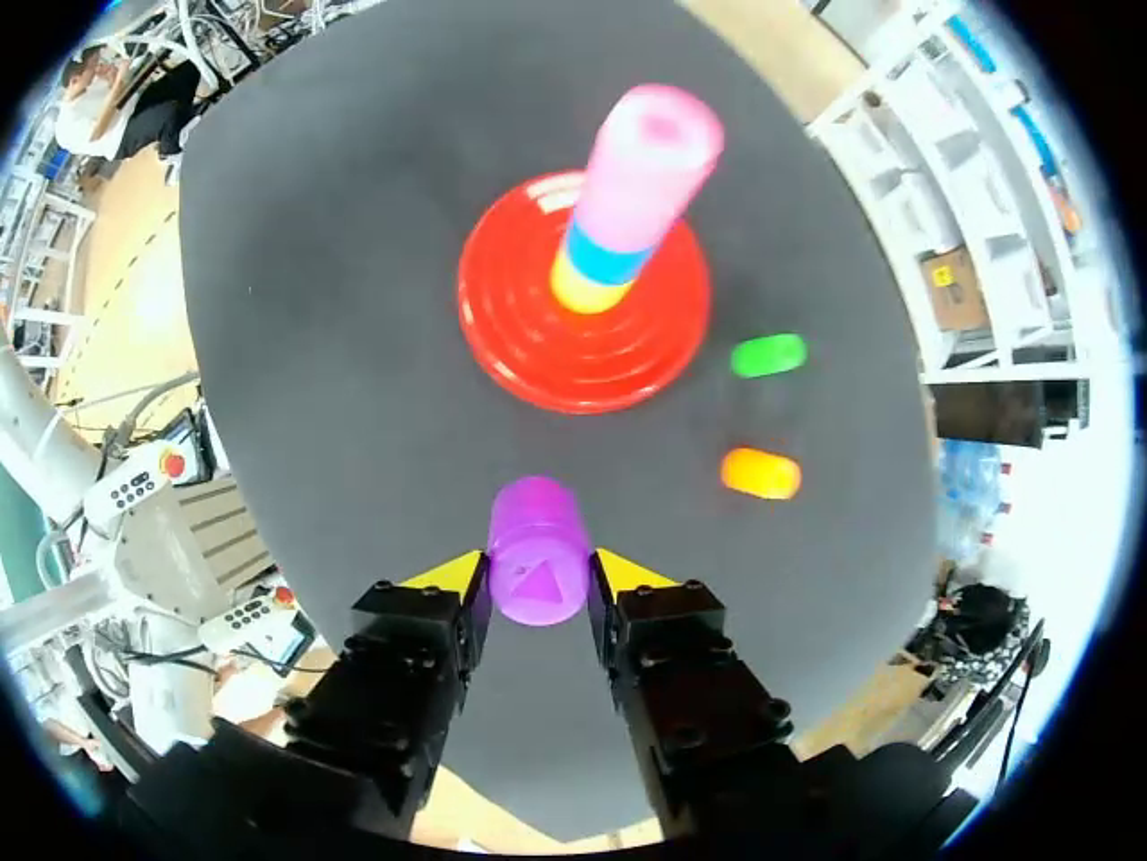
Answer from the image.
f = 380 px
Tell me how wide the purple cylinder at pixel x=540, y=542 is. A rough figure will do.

Maybe 3 centimetres.

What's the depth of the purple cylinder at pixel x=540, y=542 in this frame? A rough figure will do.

I'd say 10 centimetres.

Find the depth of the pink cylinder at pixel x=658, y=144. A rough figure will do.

9 centimetres, roughly.

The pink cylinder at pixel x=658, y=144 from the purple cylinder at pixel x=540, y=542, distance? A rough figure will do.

Somewhere around 12 centimetres.

